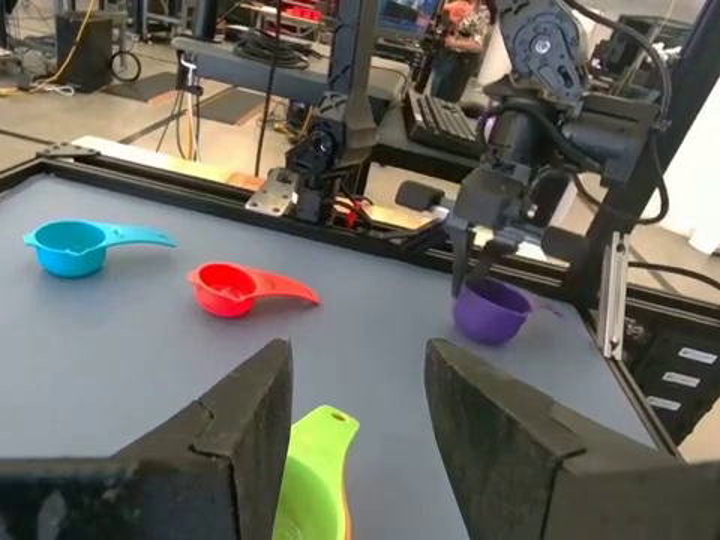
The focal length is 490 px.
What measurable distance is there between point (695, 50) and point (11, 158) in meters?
2.927

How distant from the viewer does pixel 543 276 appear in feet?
2.173

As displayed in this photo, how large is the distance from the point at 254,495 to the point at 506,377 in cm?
4.6

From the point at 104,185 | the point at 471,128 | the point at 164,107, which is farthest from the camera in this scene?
the point at 164,107

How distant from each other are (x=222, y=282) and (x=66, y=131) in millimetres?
3113

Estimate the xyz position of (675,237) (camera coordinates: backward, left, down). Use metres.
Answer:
(-3.617, -2.218, -0.226)

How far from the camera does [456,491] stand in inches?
3.51

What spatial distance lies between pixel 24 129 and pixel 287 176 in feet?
9.569

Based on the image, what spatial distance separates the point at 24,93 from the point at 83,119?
0.640 metres

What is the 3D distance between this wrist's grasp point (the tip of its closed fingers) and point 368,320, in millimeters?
387

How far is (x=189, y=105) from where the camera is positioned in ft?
3.553

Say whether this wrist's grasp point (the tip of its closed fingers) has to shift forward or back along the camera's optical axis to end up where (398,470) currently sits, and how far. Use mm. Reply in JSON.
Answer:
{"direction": "forward", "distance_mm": 234}

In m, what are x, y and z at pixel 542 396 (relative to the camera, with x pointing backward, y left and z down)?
(-0.079, -0.029, 0.020)

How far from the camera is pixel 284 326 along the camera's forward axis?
452mm

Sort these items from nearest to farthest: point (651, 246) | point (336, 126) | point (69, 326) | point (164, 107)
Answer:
point (69, 326) < point (336, 126) < point (651, 246) < point (164, 107)

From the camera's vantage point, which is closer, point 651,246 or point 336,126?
point 336,126

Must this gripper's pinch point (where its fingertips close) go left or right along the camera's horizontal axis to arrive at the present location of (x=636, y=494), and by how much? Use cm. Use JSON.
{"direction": "right", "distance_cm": 2.6}

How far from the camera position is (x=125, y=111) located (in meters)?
3.470

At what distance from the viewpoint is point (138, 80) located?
423.9cm

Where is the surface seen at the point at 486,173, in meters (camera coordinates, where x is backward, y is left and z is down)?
(-0.460, -0.116, -0.089)

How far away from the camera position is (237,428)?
2.50 inches

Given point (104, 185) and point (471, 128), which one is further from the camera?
point (471, 128)

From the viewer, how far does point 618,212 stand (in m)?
0.596

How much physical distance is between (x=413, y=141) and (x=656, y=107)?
567 millimetres

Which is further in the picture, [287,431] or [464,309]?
[464,309]

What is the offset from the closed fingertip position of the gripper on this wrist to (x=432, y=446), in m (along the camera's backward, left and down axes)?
(-0.263, -0.054, 0.114)

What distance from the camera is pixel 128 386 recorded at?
1.119 feet
